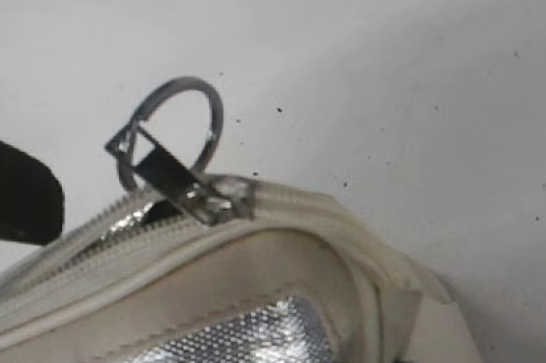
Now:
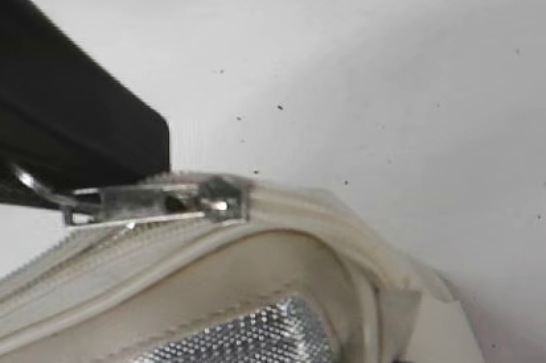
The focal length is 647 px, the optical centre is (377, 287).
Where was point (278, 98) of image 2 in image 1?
[277, 100]
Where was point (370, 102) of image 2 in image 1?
[369, 104]
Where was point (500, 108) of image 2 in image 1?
[498, 111]
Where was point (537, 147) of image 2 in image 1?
[535, 149]
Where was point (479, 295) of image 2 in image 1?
[477, 296]
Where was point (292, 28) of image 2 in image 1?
[291, 31]
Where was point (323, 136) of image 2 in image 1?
[322, 138]
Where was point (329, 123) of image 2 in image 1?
[328, 125]
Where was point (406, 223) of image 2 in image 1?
[405, 225]
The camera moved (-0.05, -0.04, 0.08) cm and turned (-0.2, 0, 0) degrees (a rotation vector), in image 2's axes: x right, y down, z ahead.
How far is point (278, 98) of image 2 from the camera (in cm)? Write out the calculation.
Match in image 1: (277, 100)
Lens distortion: small
With the camera's turn undone = (277, 100) rotated by (0.2, 0, 0) degrees = (277, 98)
Shift in x = 277 - 278 = -1 px, too small to triangulate
Depth ~ 25.3 cm
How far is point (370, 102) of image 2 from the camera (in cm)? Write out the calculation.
Match in image 1: (369, 104)
Lens distortion: small
With the camera's turn undone = (369, 104) rotated by (0.2, 0, 0) degrees = (369, 102)
Shift in x = 369 - 370 = -1 px, too small to triangulate
Depth ~ 24.4 cm
